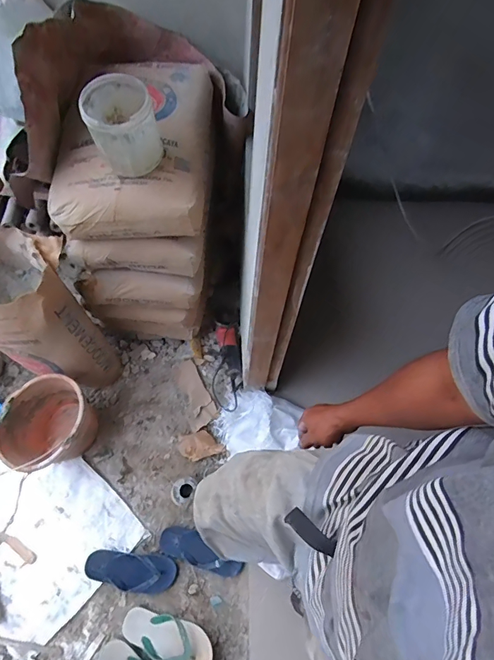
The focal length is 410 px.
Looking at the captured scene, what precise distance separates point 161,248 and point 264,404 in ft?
1.976

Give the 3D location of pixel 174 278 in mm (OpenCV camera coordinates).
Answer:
(-207, -146, 1163)

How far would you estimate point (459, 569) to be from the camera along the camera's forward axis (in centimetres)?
28.0

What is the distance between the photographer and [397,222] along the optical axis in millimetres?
1710

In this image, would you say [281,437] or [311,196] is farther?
[281,437]

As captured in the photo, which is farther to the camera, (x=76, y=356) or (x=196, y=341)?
(x=196, y=341)

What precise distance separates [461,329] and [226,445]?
1.077 metres

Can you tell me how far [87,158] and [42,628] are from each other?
4.107ft

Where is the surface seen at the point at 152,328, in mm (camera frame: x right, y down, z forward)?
(-323, -6, 1395)

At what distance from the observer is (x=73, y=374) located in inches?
50.31

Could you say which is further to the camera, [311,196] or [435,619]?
[311,196]

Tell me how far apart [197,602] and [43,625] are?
1.396 feet

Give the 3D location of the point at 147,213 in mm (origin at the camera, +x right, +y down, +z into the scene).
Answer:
(-233, -273, 958)

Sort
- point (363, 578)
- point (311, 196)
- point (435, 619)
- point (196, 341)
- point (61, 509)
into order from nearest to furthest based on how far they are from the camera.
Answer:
point (435, 619) → point (363, 578) → point (311, 196) → point (61, 509) → point (196, 341)

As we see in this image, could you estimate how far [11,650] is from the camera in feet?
3.600

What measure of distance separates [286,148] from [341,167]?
9.1 cm

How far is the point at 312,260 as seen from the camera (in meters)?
0.747

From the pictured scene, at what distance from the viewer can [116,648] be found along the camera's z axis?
1091 mm

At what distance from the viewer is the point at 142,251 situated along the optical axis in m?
1.059

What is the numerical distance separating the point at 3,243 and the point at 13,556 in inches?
35.93

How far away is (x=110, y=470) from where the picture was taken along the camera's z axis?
1.290 meters

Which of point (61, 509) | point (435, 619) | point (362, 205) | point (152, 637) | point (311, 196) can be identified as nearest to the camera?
point (435, 619)

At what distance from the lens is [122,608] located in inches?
44.71
